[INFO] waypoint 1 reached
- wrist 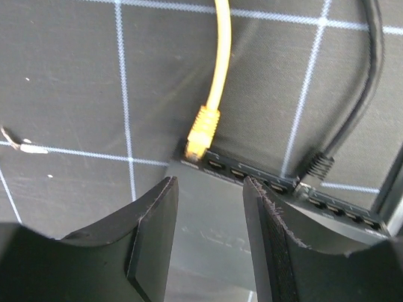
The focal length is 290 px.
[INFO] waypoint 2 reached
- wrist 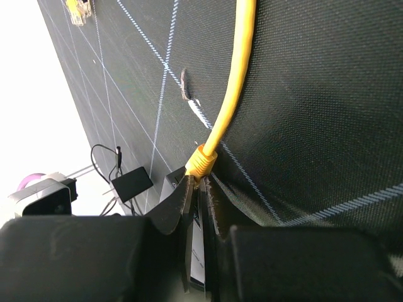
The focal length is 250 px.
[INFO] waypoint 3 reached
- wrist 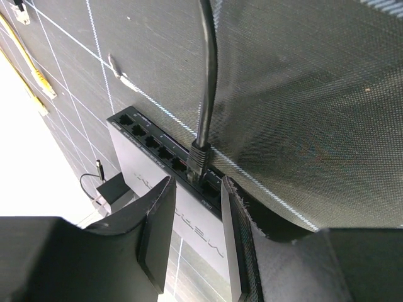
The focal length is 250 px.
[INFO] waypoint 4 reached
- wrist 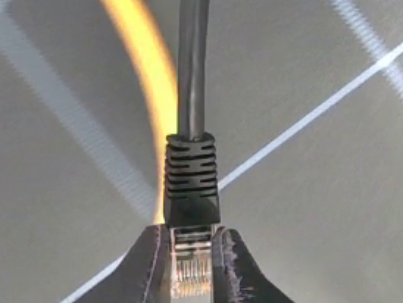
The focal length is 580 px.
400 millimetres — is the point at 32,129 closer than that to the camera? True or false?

true

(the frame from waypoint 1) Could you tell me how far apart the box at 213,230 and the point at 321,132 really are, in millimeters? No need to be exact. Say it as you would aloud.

ninety-seven millimetres

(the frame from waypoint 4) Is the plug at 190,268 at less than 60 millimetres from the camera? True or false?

false

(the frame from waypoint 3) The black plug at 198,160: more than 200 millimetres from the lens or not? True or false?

false

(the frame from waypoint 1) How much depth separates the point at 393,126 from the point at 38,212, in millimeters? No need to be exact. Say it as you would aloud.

eighty-eight millimetres

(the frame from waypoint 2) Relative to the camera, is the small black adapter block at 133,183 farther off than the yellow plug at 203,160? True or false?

true

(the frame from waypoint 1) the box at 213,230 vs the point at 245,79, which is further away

the box at 213,230

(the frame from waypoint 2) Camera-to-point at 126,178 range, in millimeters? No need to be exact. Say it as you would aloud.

three hundred six millimetres

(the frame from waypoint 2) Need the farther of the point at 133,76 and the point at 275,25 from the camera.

the point at 133,76

